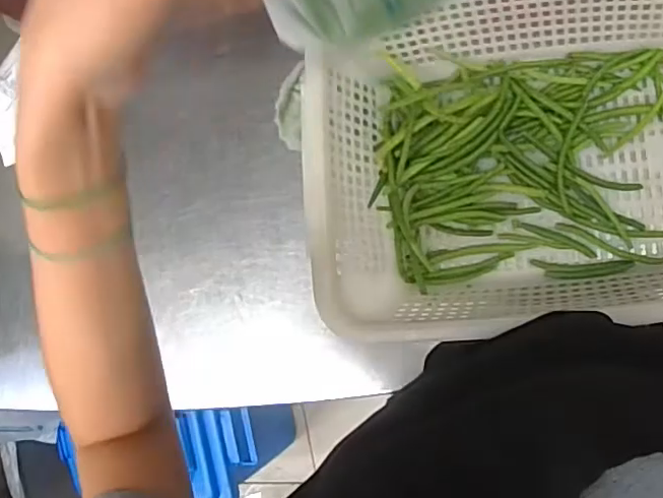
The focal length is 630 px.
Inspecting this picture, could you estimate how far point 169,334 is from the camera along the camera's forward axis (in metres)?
0.64

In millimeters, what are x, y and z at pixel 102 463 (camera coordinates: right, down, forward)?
(-132, 118, 318)

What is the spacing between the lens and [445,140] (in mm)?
513

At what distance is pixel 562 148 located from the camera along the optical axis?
1.606 ft

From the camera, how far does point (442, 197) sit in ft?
1.73

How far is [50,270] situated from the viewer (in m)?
0.26

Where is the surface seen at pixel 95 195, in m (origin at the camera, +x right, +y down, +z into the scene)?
(-0.098, -0.019, 0.243)

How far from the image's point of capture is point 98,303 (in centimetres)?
27.5

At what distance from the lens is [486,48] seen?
513 mm

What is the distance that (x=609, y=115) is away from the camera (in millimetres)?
484

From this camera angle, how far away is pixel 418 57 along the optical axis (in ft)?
1.72
